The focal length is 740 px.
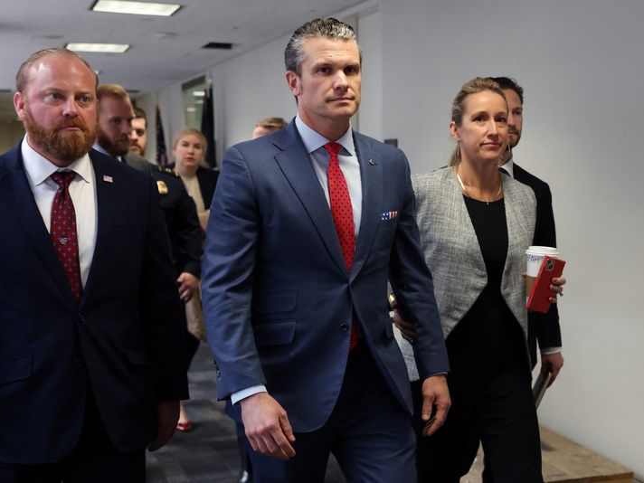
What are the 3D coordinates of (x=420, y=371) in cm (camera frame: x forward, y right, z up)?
(200, 27, -35)

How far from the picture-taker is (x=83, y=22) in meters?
7.95

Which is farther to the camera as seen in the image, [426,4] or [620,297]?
[426,4]

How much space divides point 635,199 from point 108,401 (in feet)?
8.74

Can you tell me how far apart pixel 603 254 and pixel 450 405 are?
6.15ft

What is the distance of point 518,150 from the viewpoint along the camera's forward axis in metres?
4.37

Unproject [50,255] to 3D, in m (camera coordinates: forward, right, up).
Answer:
(1.79, -0.65, -0.03)

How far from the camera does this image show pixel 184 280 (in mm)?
3650

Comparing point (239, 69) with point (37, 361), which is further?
point (239, 69)

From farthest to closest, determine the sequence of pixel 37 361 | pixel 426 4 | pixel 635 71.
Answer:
1. pixel 426 4
2. pixel 635 71
3. pixel 37 361

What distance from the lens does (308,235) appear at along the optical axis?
1.80m

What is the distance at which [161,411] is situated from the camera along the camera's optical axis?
2.03 meters

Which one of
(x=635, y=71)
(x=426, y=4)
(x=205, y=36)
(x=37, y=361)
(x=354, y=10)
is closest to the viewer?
(x=37, y=361)

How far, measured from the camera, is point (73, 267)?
184 centimetres

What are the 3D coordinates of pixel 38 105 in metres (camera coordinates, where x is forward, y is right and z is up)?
(1.85, -0.71, 0.34)

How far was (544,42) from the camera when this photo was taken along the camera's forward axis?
13.4 ft

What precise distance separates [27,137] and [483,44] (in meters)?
3.44

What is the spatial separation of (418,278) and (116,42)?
8.32 metres

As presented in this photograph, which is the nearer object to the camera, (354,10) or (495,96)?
(495,96)

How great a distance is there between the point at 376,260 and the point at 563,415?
8.65ft

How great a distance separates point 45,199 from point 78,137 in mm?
176

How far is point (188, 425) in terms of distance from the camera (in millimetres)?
4335

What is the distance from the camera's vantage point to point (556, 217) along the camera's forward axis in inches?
159
